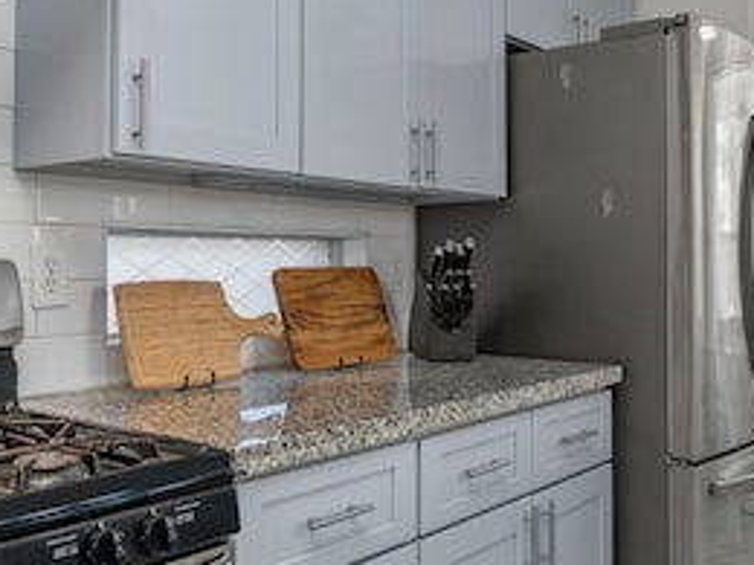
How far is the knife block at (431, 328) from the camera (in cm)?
240.2
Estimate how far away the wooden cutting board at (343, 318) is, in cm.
233.2
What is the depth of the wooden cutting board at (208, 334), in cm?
191.6
